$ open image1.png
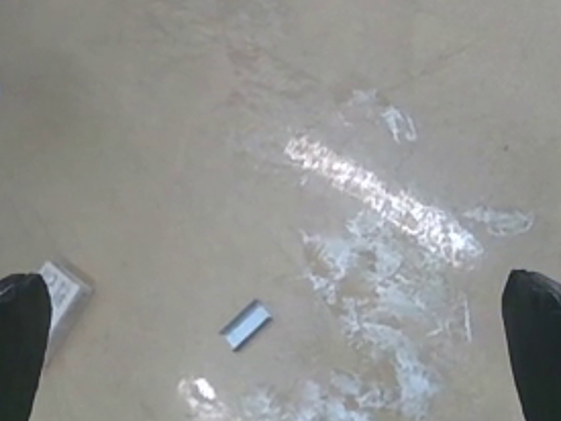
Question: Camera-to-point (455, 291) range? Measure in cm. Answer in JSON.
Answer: {"estimate_cm": 38.8}

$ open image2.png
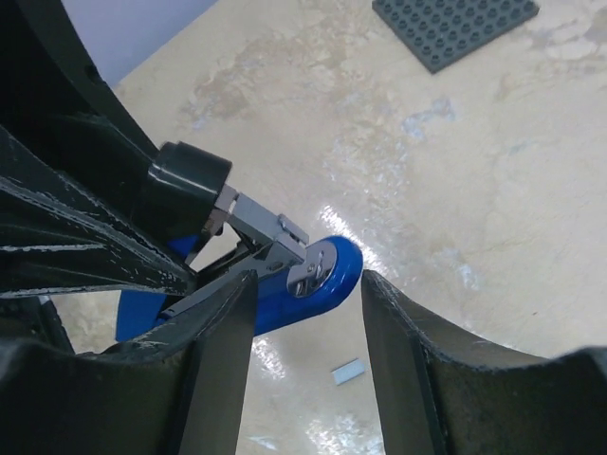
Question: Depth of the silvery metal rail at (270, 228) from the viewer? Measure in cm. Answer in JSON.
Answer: {"estimate_cm": 14.2}

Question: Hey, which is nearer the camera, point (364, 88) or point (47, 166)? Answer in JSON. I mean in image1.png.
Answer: {"estimate": "point (364, 88)"}

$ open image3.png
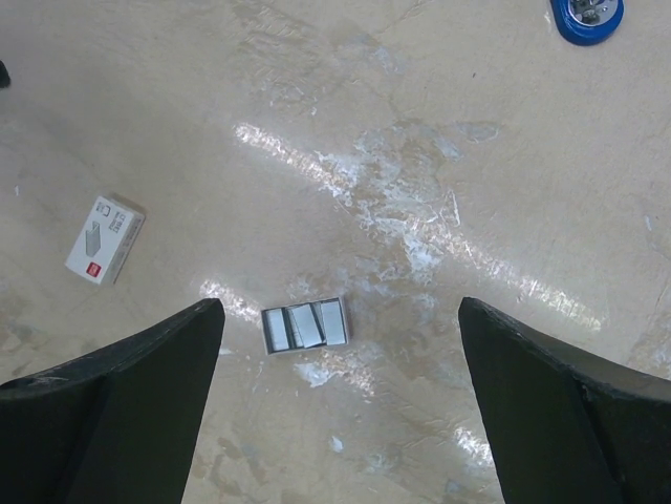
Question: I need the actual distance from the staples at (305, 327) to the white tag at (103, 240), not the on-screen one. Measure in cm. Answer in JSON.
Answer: {"estimate_cm": 14.9}

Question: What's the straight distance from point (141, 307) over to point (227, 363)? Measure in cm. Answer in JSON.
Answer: {"estimate_cm": 7.3}

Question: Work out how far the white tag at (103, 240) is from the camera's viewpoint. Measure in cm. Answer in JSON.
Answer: {"estimate_cm": 27.5}

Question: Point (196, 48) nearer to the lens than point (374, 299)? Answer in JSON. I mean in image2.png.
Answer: {"estimate": false}

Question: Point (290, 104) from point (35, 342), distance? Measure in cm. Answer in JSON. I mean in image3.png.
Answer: {"estimate_cm": 25.0}

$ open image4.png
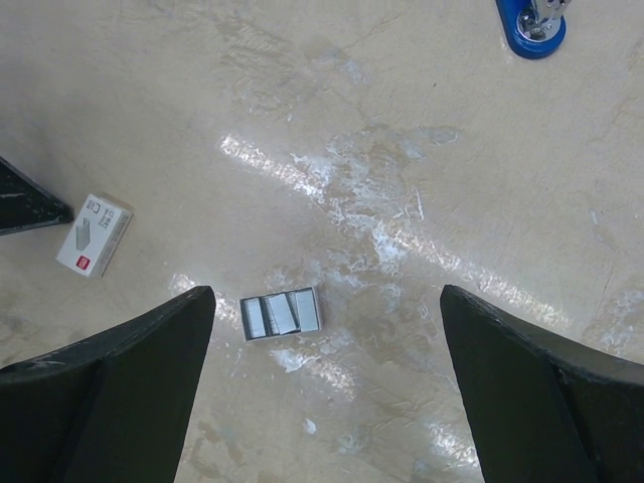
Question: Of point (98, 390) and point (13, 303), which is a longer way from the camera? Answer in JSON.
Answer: {"estimate": "point (13, 303)"}

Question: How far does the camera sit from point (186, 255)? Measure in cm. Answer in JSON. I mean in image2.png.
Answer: {"estimate_cm": 14.4}

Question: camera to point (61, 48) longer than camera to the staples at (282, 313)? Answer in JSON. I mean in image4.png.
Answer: {"estimate": true}

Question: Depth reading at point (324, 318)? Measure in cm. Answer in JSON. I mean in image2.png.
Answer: {"estimate_cm": 33.7}

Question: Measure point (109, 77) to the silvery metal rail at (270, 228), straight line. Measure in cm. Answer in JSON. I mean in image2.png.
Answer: {"estimate_cm": 51.3}

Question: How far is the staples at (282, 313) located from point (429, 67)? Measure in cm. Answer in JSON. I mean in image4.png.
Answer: {"estimate_cm": 20.1}

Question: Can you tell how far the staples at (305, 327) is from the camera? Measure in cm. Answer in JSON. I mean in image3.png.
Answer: {"estimate_cm": 25.8}

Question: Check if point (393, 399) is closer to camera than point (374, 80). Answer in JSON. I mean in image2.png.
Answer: {"estimate": true}

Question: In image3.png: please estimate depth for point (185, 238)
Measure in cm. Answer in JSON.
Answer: {"estimate_cm": 28.5}

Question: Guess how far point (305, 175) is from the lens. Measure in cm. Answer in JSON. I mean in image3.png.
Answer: {"estimate_cm": 27.5}

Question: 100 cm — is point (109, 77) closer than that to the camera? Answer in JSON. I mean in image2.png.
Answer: {"estimate": true}

